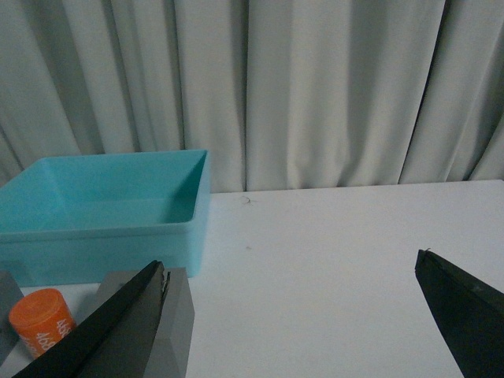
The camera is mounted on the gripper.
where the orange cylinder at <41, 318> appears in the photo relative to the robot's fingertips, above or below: below
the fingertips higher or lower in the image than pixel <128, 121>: lower
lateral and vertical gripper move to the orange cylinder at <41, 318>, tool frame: 21.5 cm left, 18.9 cm down
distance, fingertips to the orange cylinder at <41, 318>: 31.2 cm
